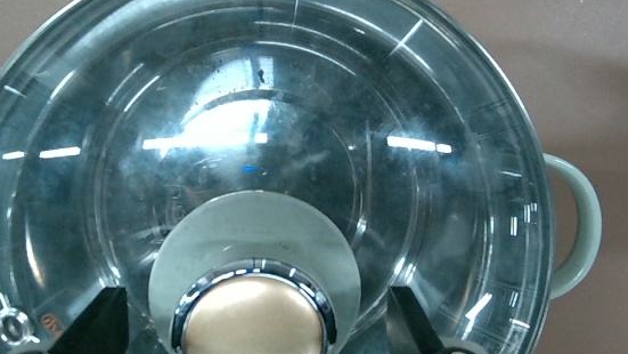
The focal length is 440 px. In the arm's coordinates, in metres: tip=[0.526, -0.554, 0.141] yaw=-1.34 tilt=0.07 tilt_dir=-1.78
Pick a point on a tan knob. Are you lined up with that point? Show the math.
Tan knob: at (253, 335)
Spot straight below the gripper: (258, 295)
Gap right in the picture ~ -0.001 m
Gap up in the picture ~ 0.010 m, after correcting for the viewing angle (in raw pixels, the point is below the landing spot)
Picture right, in the arm's axes = (cos(yaw), sin(yaw)) = (cos(-1.34), sin(-1.34)) = (0.229, -0.973)
Picture up, in the arm's axes = (-sin(yaw), cos(yaw)) = (0.973, 0.229)
Move = gap right * picture right + gap up * picture up = -0.001 * (0.229, -0.973) + 0.010 * (0.973, 0.229) = (0.010, 0.003) m
Target = tip + move = (0.526, -0.554) + (0.010, 0.003) = (0.536, -0.551) m
Length of the move = sqrt(0.010**2 + 0.003**2) = 0.010 m
Lined up (within 0.02 m)? 0.010 < 0.02, so yes
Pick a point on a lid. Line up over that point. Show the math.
Lid: at (218, 72)
Spot straight below the gripper: (258, 295)
Gap right in the picture ~ -0.015 m
Gap up in the picture ~ 0.083 m
Picture right, in the arm's axes = (cos(yaw), sin(yaw)) = (cos(-1.34), sin(-1.34)) = (0.229, -0.973)
Picture up, in the arm's axes = (-sin(yaw), cos(yaw)) = (0.973, 0.229)
Move = gap right * picture right + gap up * picture up = -0.015 * (0.229, -0.973) + 0.083 * (0.973, 0.229) = (0.077, 0.034) m
Target = tip + move = (0.526, -0.554) + (0.077, 0.034) = (0.603, -0.520) m
Length of the move = sqrt(0.077**2 + 0.034**2) = 0.084 m
Already lined up (within 0.02 m)? 0.084 >= 0.02, so no
